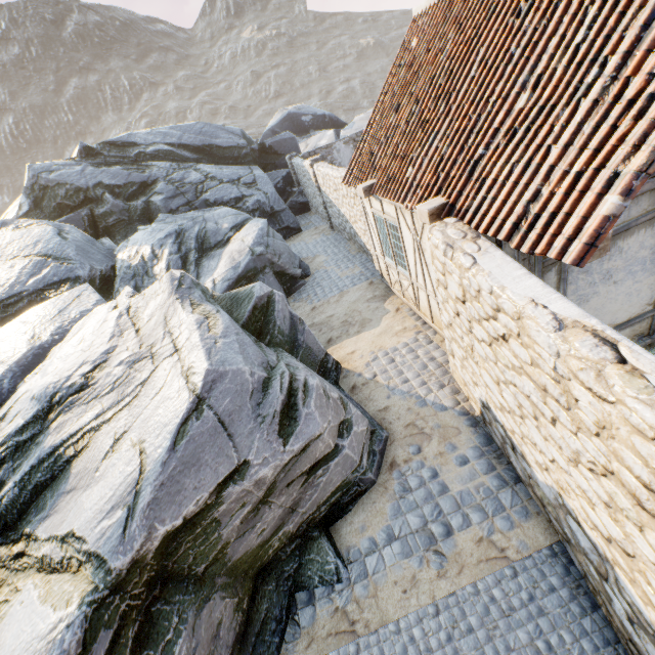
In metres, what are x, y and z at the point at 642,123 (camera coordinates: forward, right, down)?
(2.95, 2.83, -1.84)

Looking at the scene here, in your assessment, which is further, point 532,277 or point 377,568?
point 377,568

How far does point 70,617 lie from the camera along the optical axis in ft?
8.66

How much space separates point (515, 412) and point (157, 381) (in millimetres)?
4412

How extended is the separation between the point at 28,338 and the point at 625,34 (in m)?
10.3

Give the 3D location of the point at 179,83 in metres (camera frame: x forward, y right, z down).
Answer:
(68.50, -30.93, -51.05)

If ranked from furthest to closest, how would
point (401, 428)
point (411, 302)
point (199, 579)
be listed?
point (411, 302), point (401, 428), point (199, 579)

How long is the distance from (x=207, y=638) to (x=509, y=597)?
3271mm

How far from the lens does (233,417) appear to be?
365 centimetres

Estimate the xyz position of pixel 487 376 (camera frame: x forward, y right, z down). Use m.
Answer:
(4.38, 2.14, 0.65)

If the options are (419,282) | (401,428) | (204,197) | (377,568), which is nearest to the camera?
(377,568)

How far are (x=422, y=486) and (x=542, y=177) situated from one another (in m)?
4.35

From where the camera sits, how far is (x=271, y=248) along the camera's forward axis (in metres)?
11.3

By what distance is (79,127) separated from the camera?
6462 centimetres

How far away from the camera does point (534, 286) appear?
3.09 m

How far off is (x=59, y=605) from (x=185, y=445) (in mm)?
1526

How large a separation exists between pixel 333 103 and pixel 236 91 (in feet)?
84.8

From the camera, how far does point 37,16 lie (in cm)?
6869

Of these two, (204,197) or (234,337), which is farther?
(204,197)

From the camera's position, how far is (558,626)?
335 cm

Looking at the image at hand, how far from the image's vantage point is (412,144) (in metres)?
6.42

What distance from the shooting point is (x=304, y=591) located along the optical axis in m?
4.34
